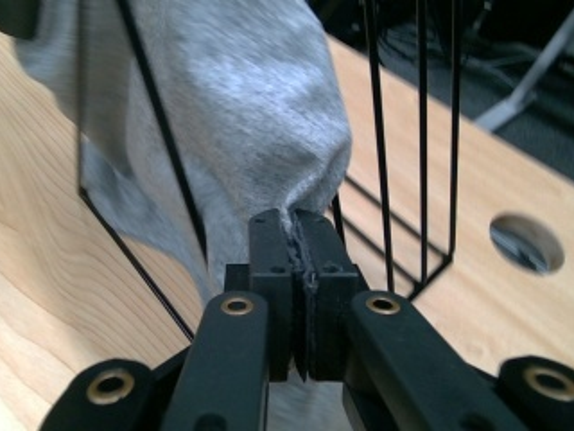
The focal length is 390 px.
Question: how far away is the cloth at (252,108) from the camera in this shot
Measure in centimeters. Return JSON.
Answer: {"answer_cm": 13.3}

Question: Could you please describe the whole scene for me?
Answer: A black gripper is pinching a piece of grey fabric above a light wooden tabletop. Thin black wires, which look like part of a rack or basket, stand around the fabric. A round hole is visible in the tabletop on the right, and a dark floor area can be seen beyond the table's edge.

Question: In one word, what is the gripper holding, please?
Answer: Cloth

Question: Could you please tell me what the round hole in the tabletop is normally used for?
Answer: Passing cables through

